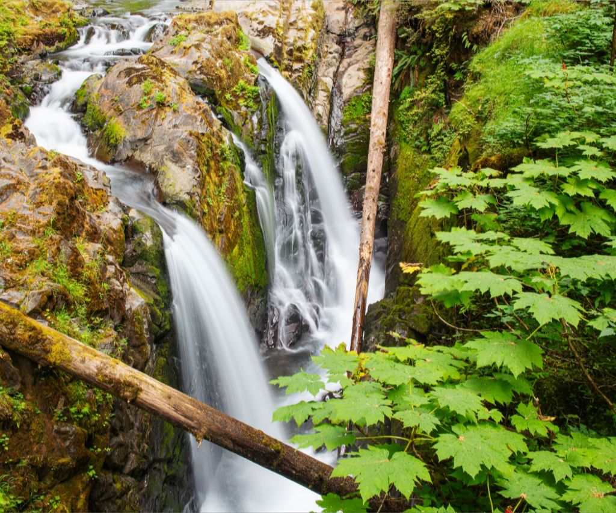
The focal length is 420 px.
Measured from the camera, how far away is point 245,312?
658 cm

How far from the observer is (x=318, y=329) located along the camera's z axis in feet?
25.2

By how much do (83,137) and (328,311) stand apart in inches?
204

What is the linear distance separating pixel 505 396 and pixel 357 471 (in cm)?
88

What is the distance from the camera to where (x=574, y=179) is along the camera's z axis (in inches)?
107

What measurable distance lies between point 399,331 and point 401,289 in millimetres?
795

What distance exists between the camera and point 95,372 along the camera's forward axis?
9.15 ft

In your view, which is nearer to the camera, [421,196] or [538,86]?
[538,86]

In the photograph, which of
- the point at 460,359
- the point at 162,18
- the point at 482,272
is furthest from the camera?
the point at 162,18

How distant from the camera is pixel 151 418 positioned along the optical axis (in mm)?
3834

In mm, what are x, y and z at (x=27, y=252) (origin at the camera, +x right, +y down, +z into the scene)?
(-2138, -32, 3186)

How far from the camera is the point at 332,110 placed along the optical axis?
10953mm

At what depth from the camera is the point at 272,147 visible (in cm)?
877

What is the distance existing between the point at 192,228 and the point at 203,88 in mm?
3161

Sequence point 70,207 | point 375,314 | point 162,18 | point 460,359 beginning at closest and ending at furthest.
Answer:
1. point 460,359
2. point 70,207
3. point 375,314
4. point 162,18

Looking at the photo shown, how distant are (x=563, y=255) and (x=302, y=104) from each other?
8.06 m

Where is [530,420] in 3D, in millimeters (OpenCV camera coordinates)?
(1139, 836, 2133)

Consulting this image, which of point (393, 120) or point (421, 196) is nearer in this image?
point (421, 196)

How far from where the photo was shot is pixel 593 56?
4305 mm

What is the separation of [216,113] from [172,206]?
8.67 feet

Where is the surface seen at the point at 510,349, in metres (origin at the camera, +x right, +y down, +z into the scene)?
(0.98, 0.45, 2.02)

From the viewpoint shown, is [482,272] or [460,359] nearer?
[482,272]

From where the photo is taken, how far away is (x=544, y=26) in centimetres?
525
